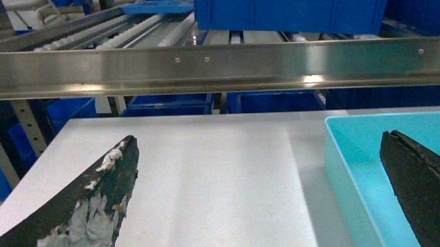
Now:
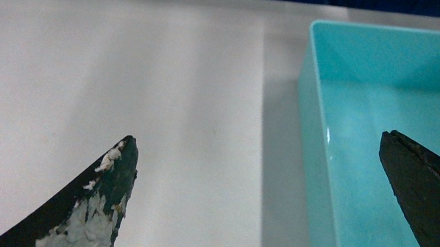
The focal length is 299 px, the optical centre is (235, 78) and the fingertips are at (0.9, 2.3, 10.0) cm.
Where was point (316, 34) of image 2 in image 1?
[331, 126]
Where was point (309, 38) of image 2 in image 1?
[326, 130]
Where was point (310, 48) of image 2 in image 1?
[329, 137]
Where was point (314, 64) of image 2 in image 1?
[336, 147]
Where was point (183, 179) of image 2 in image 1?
[249, 245]
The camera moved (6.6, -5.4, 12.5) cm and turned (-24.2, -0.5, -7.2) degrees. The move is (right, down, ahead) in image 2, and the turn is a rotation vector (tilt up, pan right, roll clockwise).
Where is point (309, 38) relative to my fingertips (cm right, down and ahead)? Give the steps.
In image 1: (326, 130)
Lens distortion: small
With the camera's turn undone = (326, 130) rotated by (24.2, 0.5, 7.2) degrees = (330, 13)
Disparity in y = 13 - 38 = -25 px
Pixels from centre = 13 - 78 = -65 px
Depth = (focal length * move down - pixels from centre * move ahead) / disparity = (299 * (-5.4) - (-65) * 12.5) / (-25) = (-1614.6 - (-812.5)) / (-25) = -802.1 / (-25) = 32.1 cm
Right of the camera = (x - centre x) * depth / focal length = (309 - 235) * 32.1 / 299 = 7.9 cm
Down from the camera = (y - centre y) * depth / focal length = (38 - 78) * 32.1 / 299 = -4.3 cm
From the fingertips = (right, down, depth) - fingertips = (7.9, -4.3, 32.1) - (0.9, 2.3, 10.0) = (7.0, -6.6, 22.1) cm
Between the fingers? no
